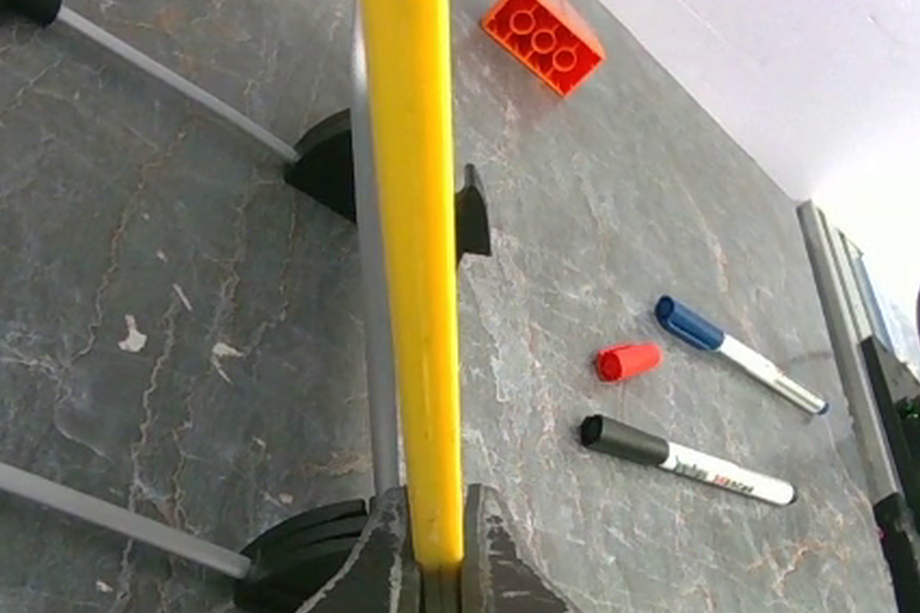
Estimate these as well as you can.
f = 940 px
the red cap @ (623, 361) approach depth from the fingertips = 16 centimeters.
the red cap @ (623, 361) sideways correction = Right: 7 centimeters.
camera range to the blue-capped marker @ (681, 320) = 44 centimeters.
